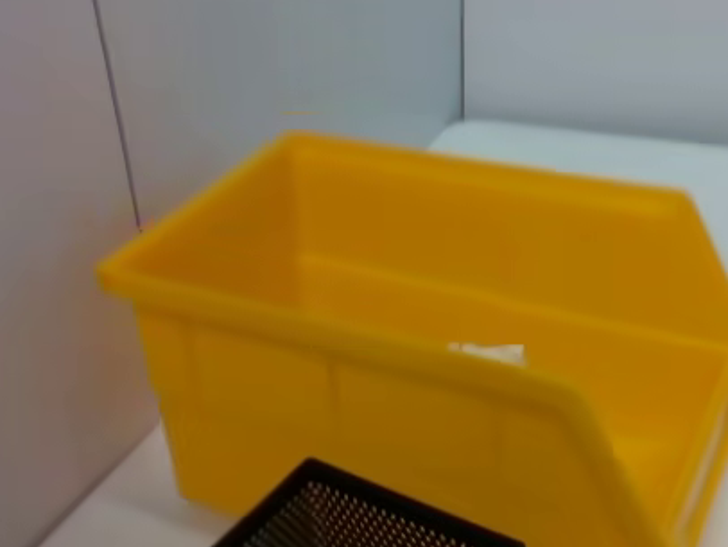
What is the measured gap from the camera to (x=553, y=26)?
2.640 feet

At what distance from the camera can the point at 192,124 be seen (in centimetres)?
51.4

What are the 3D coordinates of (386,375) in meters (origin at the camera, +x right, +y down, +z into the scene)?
(0.008, 0.035, 0.369)

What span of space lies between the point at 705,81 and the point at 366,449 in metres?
0.501

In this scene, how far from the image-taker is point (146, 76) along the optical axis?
18.73 inches

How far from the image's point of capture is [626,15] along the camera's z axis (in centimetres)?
78.2

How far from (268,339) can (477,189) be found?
13.1 cm

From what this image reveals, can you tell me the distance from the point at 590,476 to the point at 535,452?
1.9cm

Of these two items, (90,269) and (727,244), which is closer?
(90,269)

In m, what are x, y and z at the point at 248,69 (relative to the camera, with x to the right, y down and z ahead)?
(-0.058, -0.102, 0.551)

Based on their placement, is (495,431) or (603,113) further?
(603,113)

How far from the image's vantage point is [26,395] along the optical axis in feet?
1.434

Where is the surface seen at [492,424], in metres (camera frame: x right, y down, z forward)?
(0.042, 0.050, 0.357)

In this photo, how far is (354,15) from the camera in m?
0.653

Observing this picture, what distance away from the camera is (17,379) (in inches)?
16.97

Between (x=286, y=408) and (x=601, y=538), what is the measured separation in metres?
0.122

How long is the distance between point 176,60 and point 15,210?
11.7cm

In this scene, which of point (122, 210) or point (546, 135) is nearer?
point (122, 210)

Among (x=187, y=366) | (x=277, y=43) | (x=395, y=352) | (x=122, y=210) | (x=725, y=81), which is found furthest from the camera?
(x=725, y=81)

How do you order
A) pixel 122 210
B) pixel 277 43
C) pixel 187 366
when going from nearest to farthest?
pixel 187 366, pixel 122 210, pixel 277 43

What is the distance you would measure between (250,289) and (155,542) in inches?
4.59

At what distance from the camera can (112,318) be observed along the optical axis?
1.575 feet

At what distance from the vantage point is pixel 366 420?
1.265 ft
